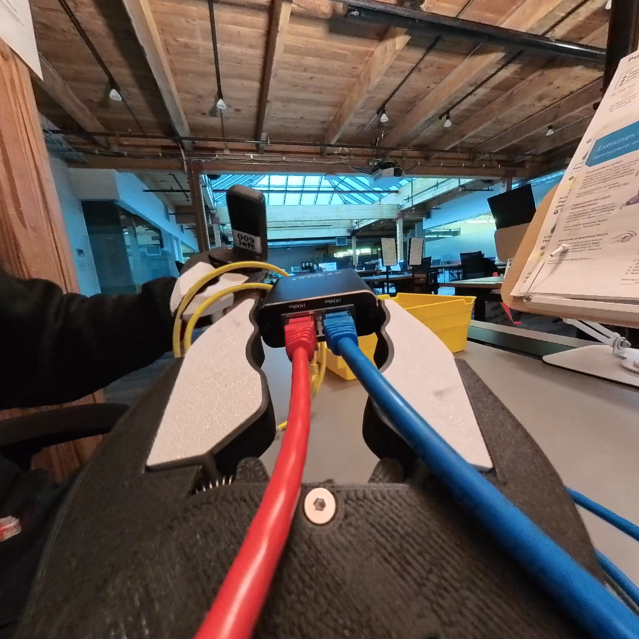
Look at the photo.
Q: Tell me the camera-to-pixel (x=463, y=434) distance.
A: Roughly 2.6 in.
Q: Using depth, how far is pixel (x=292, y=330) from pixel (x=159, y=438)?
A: Roughly 2.2 in.
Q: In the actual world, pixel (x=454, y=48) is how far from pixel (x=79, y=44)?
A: Roughly 166.2 in.
